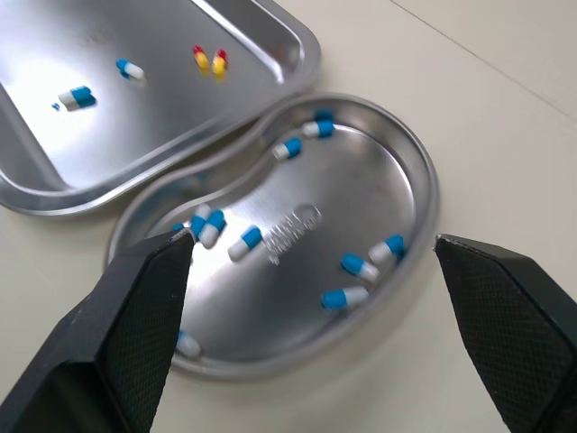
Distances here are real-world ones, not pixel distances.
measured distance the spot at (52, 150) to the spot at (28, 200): 0.058 m
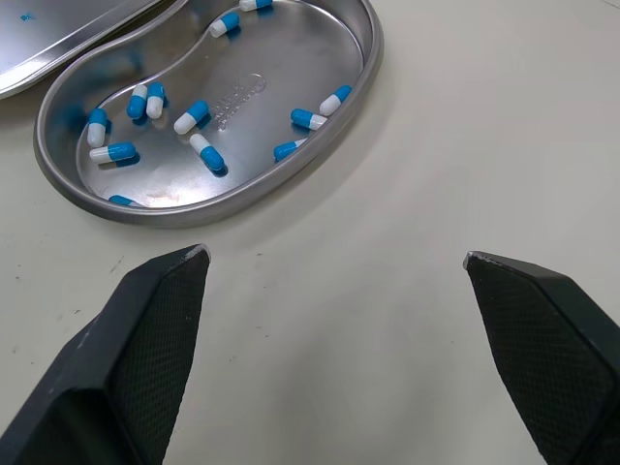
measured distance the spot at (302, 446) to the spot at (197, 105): 0.158 m
